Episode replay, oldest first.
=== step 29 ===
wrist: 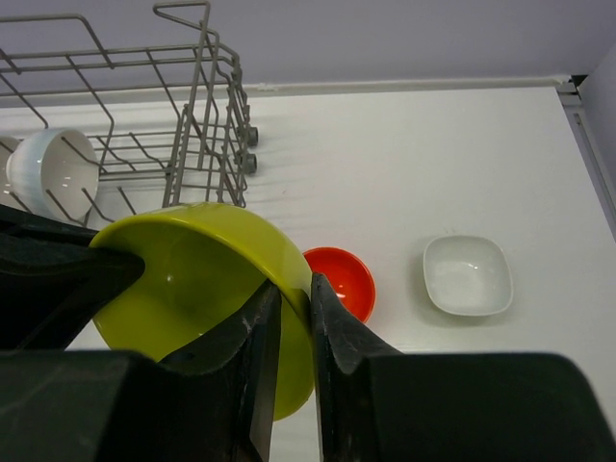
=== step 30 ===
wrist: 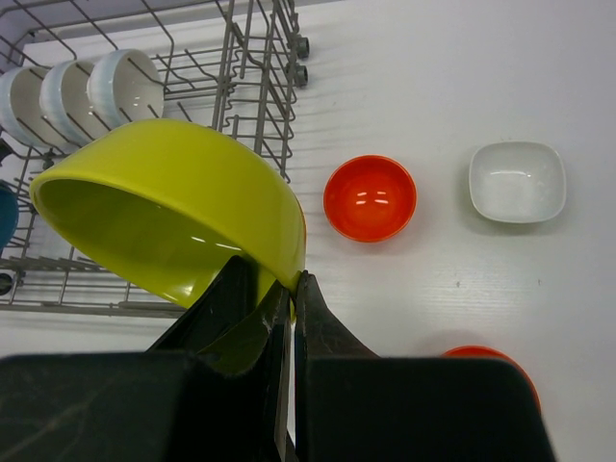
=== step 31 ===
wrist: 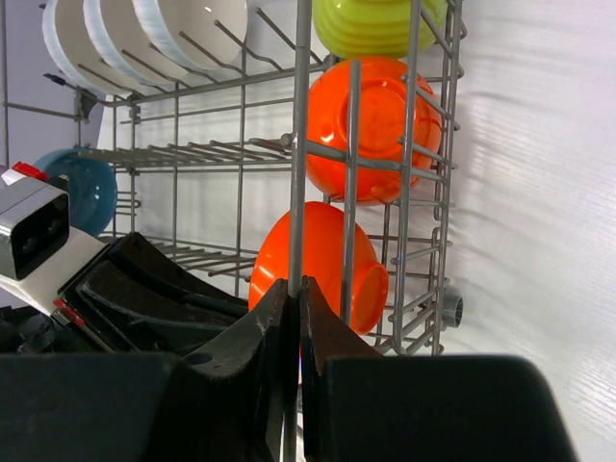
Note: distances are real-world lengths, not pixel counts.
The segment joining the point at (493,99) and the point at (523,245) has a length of 120 mm.
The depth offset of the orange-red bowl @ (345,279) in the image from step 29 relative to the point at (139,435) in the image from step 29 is 437 mm.
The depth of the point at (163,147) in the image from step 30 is 122 mm.
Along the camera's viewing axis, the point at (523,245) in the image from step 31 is 301 mm out.
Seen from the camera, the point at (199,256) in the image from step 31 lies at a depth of 453 mm.
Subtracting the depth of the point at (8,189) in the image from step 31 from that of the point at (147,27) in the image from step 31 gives 111 mm.
